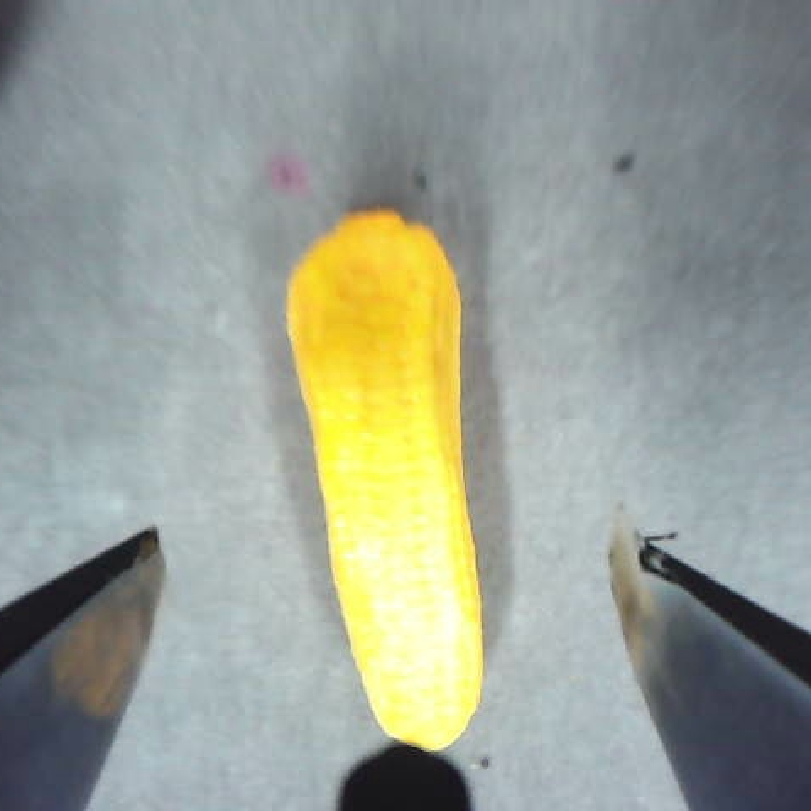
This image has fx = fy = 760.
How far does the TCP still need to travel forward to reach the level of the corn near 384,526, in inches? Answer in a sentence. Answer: The approach depth from the fingertips to the corn near 384,526 is about 1.5 inches.
